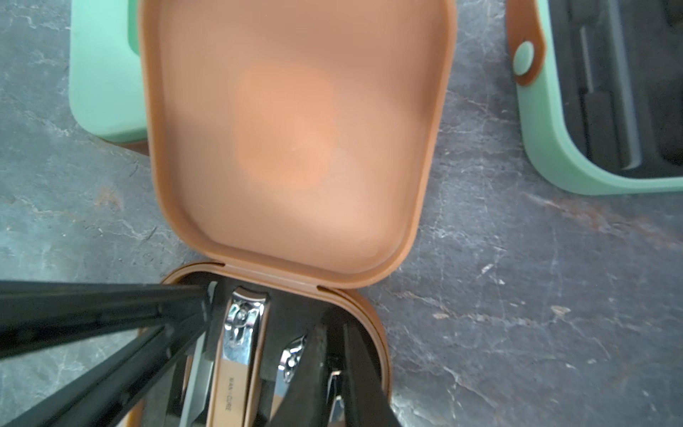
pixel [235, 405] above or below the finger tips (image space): Below.
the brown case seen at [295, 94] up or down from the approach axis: Up.
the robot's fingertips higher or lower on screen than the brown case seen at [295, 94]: Lower.
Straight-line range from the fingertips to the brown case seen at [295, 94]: 0.090 meters.
